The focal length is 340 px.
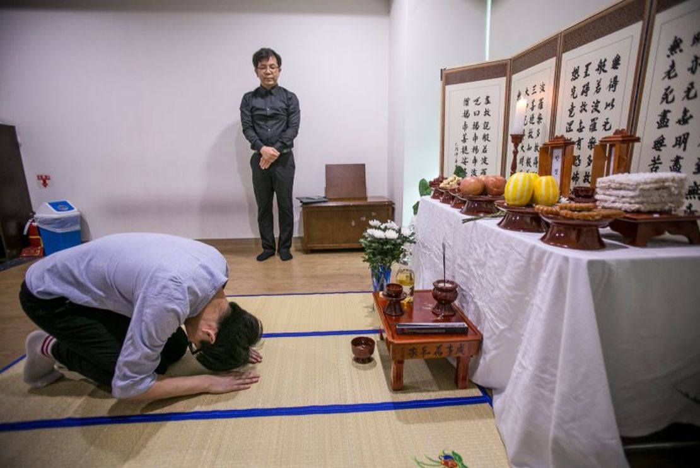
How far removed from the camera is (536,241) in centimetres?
103

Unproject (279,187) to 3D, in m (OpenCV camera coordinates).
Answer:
(-0.70, -0.45, 3.34)

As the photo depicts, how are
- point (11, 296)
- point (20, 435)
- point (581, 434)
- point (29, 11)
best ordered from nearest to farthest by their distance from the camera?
point (581, 434)
point (20, 435)
point (11, 296)
point (29, 11)

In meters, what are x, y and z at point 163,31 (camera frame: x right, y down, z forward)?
(-1.85, -2.01, 3.39)

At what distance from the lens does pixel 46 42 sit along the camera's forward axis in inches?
132

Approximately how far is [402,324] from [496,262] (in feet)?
1.38

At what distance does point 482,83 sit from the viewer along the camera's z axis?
87.7 inches

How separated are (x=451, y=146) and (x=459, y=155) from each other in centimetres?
10

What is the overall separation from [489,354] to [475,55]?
2848 millimetres

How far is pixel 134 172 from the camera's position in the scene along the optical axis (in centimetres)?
365

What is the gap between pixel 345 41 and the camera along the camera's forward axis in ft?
11.6

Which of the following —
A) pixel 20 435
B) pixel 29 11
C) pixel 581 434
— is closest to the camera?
pixel 581 434

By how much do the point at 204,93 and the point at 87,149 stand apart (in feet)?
4.49

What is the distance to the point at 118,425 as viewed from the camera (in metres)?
1.26

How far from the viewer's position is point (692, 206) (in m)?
1.15

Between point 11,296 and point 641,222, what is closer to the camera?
point 641,222

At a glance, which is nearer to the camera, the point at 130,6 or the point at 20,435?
the point at 20,435

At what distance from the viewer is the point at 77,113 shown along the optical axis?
351 centimetres

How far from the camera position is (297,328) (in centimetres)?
196

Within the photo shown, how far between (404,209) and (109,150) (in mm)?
3148

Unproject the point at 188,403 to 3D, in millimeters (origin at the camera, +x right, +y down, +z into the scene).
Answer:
(-643, 677, 1359)

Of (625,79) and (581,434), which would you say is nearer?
(581,434)

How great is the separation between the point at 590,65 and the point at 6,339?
131 inches
